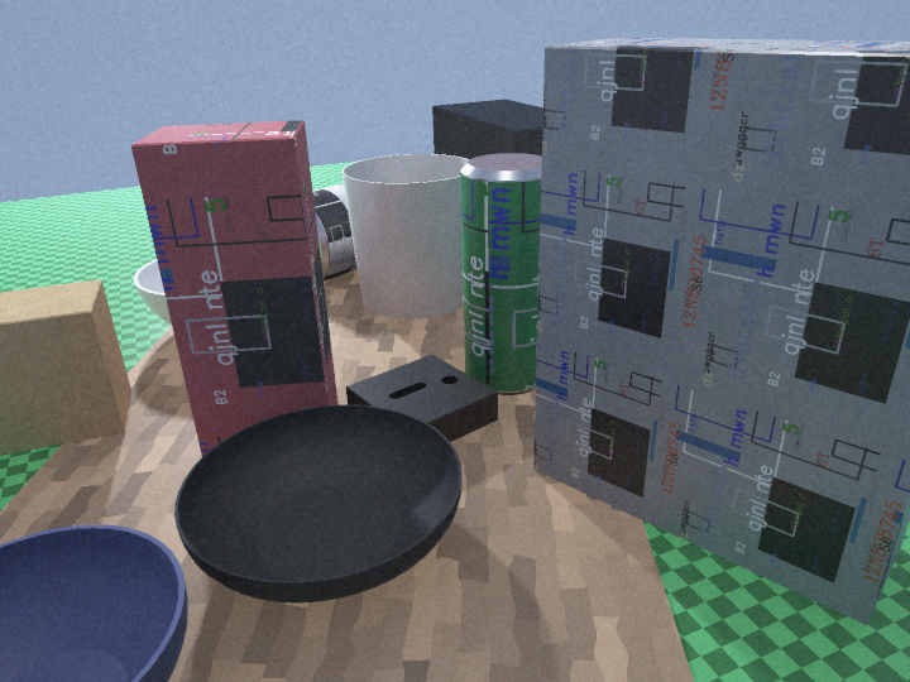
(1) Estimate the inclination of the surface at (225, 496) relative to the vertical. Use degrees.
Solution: 52
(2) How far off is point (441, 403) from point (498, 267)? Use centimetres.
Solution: 8.0
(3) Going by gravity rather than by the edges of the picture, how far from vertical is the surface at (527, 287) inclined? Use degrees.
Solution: 0
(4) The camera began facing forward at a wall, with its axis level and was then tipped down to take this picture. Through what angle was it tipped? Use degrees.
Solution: 26
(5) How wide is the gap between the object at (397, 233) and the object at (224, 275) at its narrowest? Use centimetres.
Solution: 11.7
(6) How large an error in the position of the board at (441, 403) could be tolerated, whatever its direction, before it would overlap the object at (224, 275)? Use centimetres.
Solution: 0.7
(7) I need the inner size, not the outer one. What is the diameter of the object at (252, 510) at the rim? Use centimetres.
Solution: 11.7
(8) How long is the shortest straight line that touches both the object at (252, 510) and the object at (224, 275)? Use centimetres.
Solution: 0.7
